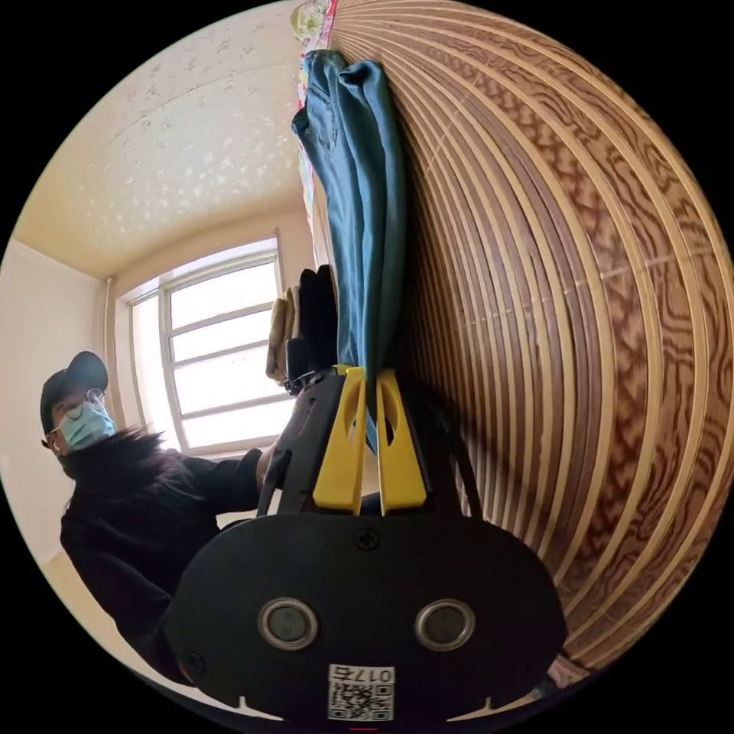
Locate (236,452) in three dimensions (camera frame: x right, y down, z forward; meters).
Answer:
(-1.195, 0.686, 1.663)

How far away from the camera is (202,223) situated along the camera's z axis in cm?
122.4

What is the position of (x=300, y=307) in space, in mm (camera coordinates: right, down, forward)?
(-194, -198, 580)

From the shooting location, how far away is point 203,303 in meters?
1.609

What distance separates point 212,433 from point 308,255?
1.821 m

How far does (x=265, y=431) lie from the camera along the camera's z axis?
175.6cm

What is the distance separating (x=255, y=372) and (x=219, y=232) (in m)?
1.333

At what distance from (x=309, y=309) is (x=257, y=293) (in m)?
1.514

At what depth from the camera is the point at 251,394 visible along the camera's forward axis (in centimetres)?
172.5

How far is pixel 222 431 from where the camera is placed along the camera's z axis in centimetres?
170.0

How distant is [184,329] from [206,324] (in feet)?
0.893

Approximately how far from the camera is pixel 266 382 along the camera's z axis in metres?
1.741

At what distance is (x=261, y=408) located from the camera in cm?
174.8

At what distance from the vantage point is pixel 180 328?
1562 mm

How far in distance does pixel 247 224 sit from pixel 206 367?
4.365 feet

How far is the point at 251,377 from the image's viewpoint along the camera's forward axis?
1717 millimetres

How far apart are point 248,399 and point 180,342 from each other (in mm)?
945

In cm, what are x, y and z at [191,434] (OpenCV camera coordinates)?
(-174.8, 57.3, 164.7)
